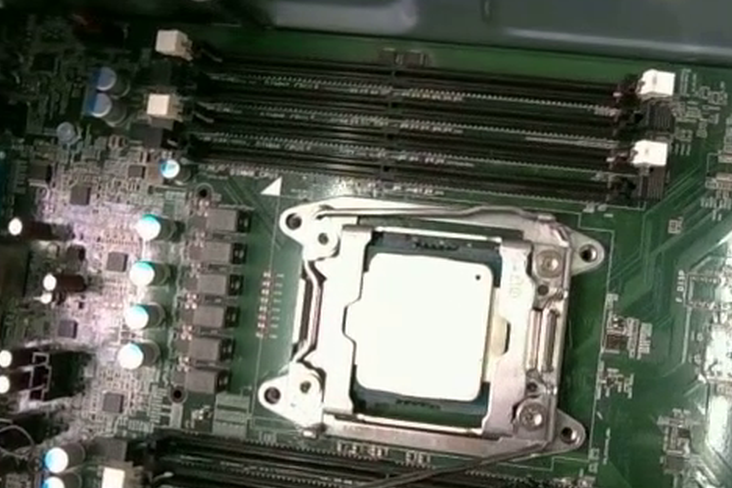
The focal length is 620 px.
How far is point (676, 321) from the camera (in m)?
0.189
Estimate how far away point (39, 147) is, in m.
0.209
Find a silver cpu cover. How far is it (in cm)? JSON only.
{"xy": [432, 305], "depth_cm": 18.8}
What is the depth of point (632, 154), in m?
0.179
